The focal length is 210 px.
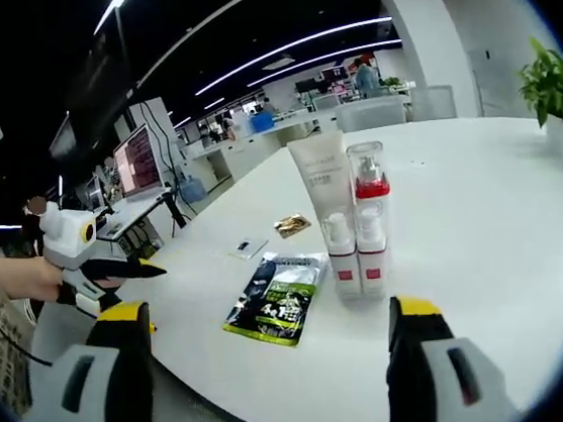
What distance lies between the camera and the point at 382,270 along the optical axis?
192mm

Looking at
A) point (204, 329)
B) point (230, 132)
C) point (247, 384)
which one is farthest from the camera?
point (230, 132)

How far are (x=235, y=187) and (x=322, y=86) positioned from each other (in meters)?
4.430

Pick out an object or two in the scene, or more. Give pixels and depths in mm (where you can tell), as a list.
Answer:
- red collar (367, 196): 201 mm
- white table (473, 228)
- tall white tube (316, 180): 222 mm

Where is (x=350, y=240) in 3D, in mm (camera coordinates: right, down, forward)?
(65, 28, 193)

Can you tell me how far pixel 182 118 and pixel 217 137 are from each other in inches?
77.33

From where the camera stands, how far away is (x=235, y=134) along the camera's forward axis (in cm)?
298.6

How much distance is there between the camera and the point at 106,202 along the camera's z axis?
1.112 meters

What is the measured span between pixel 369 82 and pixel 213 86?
12.753ft

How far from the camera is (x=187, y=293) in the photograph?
1.142 feet

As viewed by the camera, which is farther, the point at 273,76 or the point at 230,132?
the point at 273,76

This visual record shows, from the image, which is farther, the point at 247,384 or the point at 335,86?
the point at 335,86

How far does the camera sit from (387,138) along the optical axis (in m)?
0.745

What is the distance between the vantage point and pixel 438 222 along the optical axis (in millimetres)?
280

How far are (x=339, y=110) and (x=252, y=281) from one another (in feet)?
3.952

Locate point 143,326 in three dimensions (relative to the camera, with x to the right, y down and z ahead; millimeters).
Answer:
(-61, 53, 69)

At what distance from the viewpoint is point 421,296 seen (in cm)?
19.5

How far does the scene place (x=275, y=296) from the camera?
0.281 m
